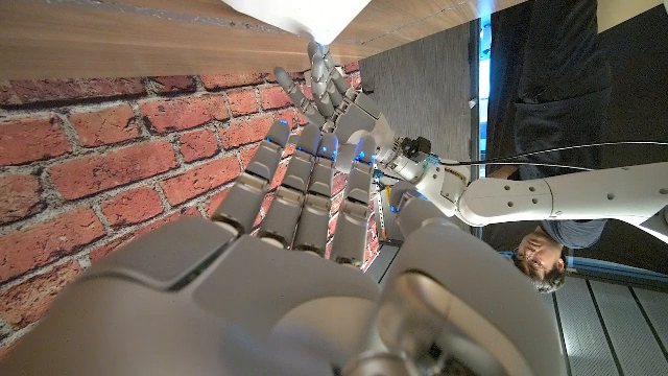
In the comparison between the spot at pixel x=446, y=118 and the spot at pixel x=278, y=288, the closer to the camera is the spot at pixel x=278, y=288.
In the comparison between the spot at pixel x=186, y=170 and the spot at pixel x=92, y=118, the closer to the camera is the spot at pixel x=92, y=118.
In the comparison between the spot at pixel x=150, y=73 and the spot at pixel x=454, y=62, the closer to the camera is the spot at pixel x=150, y=73.
